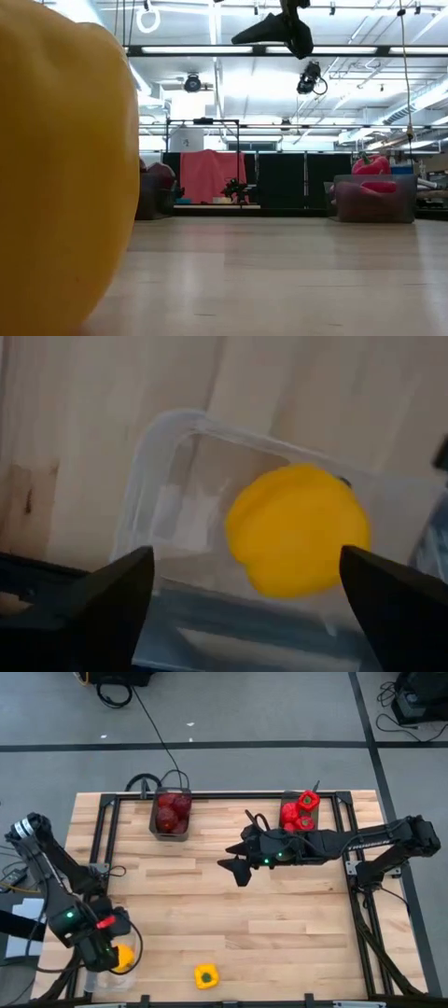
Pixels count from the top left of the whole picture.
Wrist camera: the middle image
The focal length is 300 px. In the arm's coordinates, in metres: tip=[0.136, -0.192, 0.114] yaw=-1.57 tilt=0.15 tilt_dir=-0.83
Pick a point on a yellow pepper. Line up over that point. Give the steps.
Yellow pepper: at (296, 526)
Spot straight below the gripper: (218, 492)
Offset right in the picture ≈ 0.037 m
Offset up in the picture ≈ -0.007 m
Picture right, in the arm's axes = (cos(yaw), sin(yaw)) = (cos(-1.57), sin(-1.57)) = (0.001, -1.000)
Picture up, in the arm's axes = (-sin(yaw), cos(yaw)) = (1.000, 0.001)
Move = offset right × picture right + offset up × picture up = 0.037 × (0.001, -1.000) + (-0.007) × (1.000, 0.001) = (-0.007, -0.037) m
Target = tip + move = (0.136, -0.192) + (-0.007, -0.037) = (0.129, -0.229) m
Length of the move = √((-0.007)² + (-0.037)²) = 0.038 m
Lined up before the move (within 0.02 m)? 0.038 ≥ 0.02, so no
